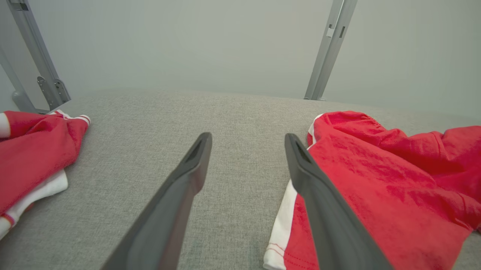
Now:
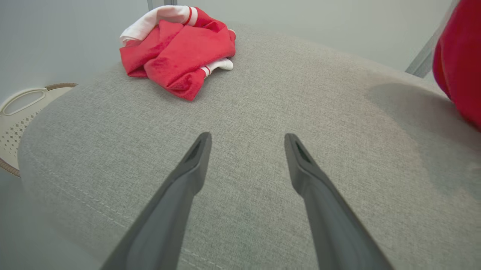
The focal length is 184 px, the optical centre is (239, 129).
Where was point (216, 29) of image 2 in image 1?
[49, 128]
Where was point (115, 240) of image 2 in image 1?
out of view
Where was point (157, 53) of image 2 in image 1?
out of view
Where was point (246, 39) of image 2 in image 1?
[109, 120]
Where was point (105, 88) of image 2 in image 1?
out of view
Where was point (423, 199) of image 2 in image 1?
out of view
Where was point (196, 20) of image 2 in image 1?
[10, 129]
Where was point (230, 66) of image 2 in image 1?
[60, 186]
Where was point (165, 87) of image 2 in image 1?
out of view
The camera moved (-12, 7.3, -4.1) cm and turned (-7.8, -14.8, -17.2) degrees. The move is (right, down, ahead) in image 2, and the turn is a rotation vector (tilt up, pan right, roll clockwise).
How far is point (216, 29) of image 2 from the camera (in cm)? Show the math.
In image 1: (49, 128)
Lens distortion: too large to triangulate
Depth ~ 30.2 cm
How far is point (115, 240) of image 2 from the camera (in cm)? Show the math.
In image 1: out of view, so can't triangulate
Depth ~ 15.4 cm
